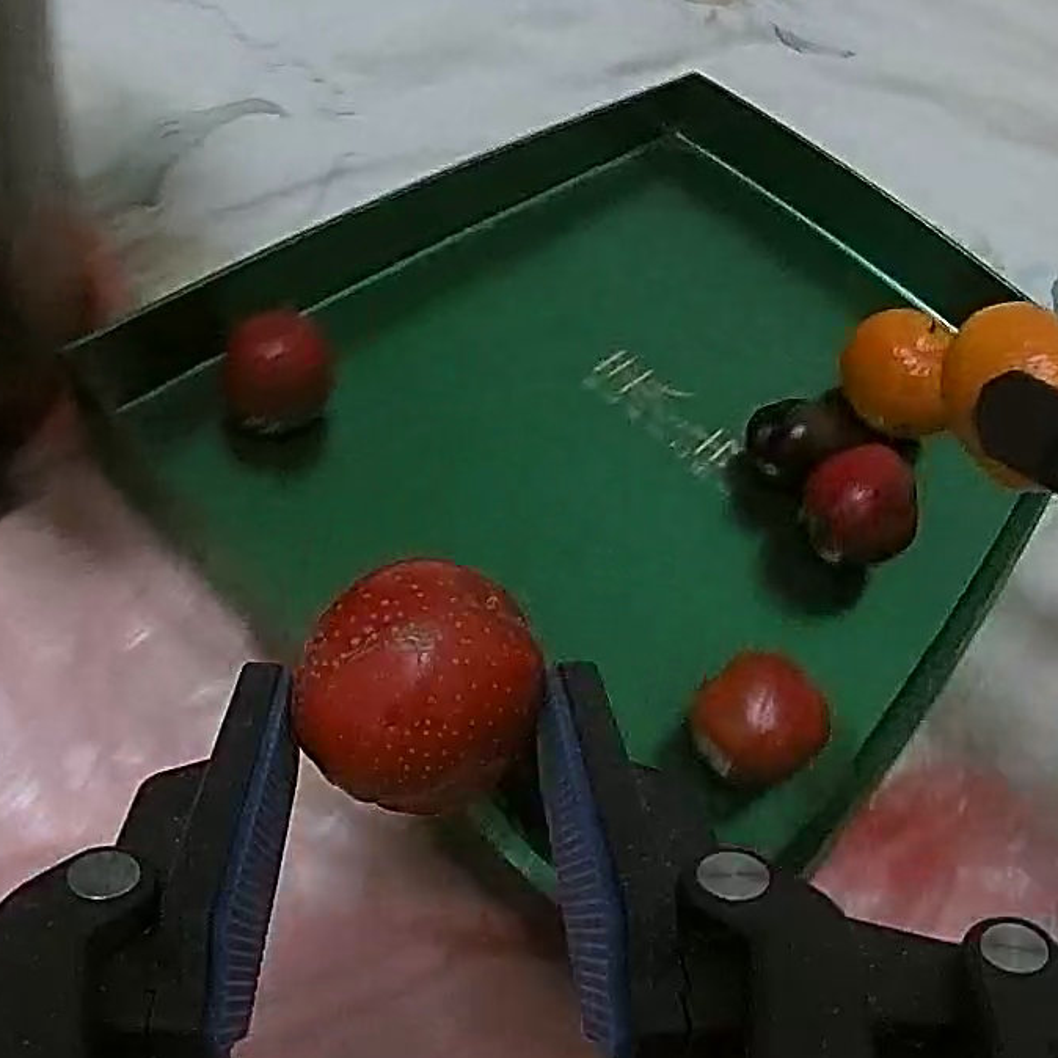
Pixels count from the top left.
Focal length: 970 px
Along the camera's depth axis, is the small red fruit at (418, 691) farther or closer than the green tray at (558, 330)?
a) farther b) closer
b) closer
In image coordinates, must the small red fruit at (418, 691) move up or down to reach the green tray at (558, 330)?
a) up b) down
a) up
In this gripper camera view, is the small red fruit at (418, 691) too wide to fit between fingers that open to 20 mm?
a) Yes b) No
a) Yes
